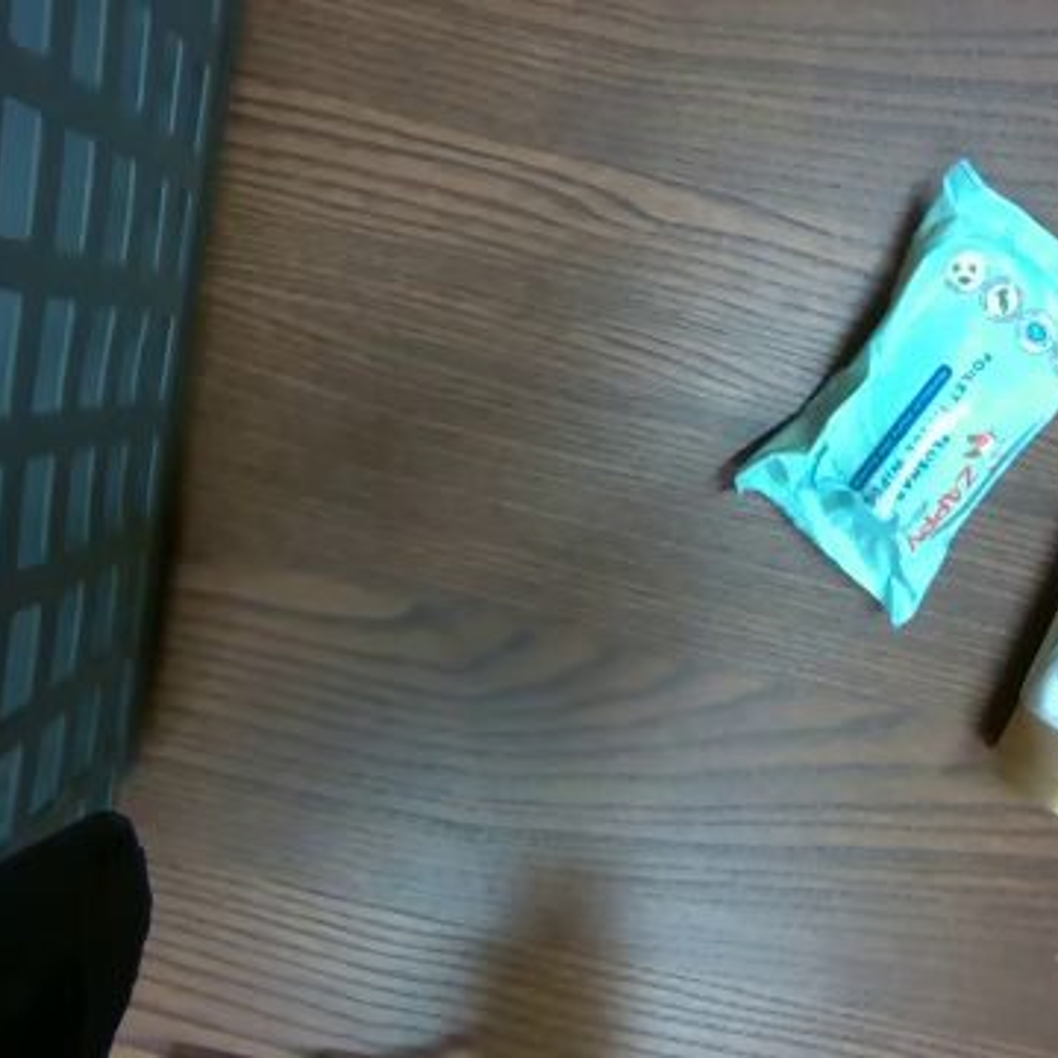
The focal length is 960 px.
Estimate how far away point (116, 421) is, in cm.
26.0
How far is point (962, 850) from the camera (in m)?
0.36
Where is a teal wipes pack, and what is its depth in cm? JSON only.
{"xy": [1003, 324], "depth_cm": 30.4}
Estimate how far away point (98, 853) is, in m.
0.09
